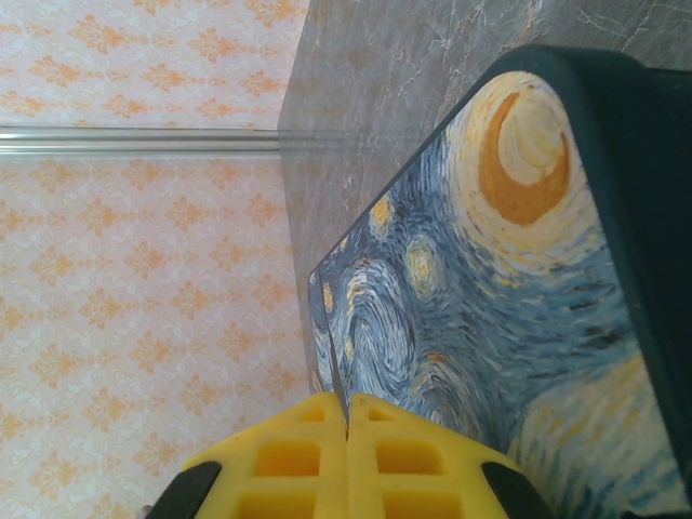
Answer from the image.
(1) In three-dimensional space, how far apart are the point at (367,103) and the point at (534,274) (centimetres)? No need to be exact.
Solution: roughly 28 cm
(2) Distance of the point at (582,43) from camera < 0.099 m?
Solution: no
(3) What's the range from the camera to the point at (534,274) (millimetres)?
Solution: That's 64 mm.
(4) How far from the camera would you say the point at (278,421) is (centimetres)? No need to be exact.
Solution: It's roughly 8 cm from the lens.
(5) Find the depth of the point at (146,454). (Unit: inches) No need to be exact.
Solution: I'd estimate 23 in.
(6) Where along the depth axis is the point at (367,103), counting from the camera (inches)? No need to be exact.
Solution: Approximately 12 in.
